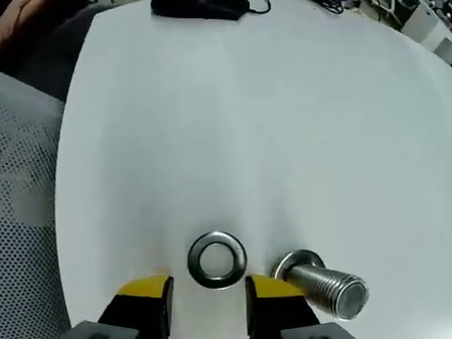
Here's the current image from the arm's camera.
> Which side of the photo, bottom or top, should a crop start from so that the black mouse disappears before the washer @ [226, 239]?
Top.
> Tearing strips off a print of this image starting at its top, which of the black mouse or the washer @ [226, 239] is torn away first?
The black mouse.
